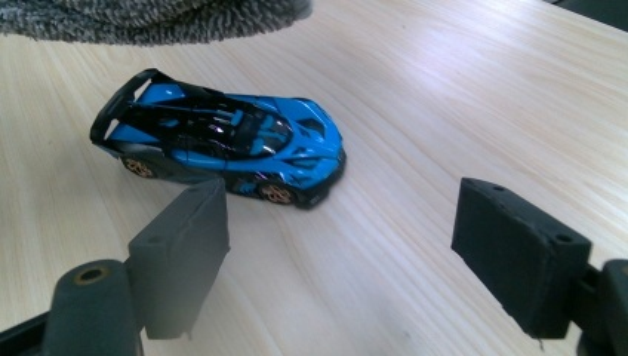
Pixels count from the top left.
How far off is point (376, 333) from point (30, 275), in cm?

It comes to 18.7 cm.

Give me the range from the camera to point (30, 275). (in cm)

Somewhere near 17.4 cm.

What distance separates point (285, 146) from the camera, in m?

0.188 m or so.

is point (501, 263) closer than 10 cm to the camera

Yep

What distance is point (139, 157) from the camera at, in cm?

Roughly 18.9 cm from the viewpoint.

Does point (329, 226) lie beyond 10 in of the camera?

Nope

